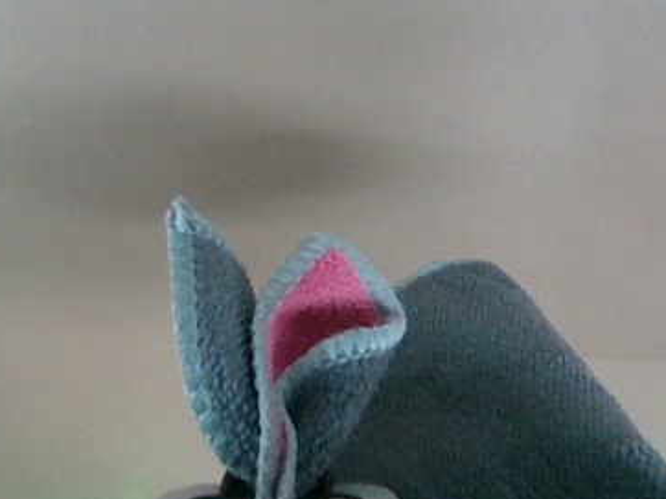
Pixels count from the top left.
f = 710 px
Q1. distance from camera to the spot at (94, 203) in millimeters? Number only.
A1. 507

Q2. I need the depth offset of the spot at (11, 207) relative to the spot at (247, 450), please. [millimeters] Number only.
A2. 385

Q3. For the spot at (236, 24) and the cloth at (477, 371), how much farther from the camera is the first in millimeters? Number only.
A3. 251

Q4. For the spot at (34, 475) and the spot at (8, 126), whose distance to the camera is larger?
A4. spot at (34, 475)

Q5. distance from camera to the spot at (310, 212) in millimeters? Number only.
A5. 493

